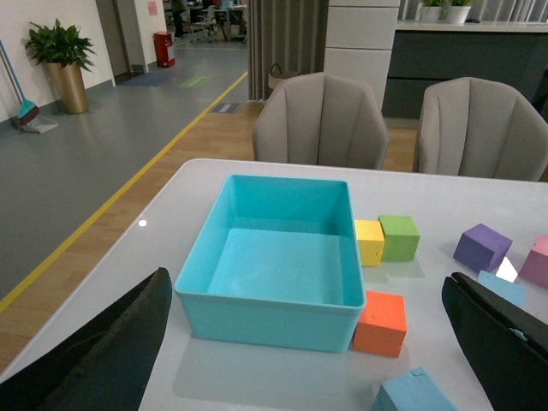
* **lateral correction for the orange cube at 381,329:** right
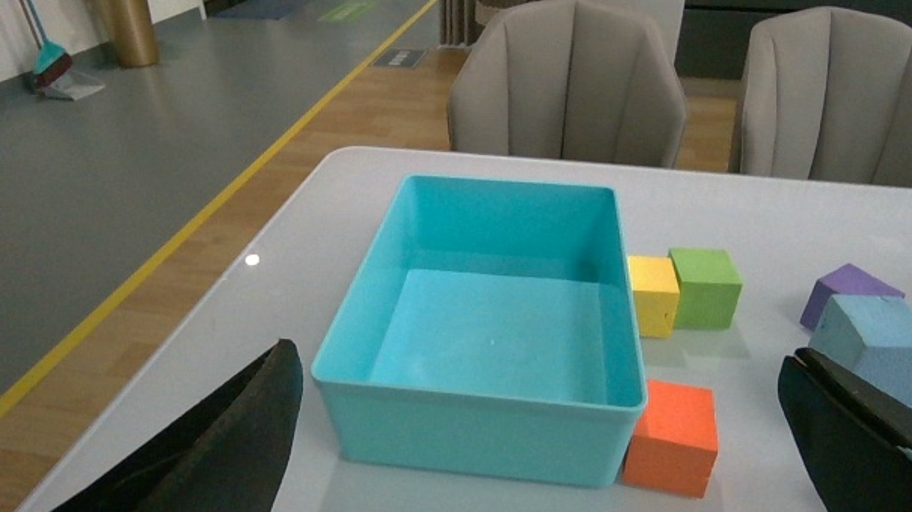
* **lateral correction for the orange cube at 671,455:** right
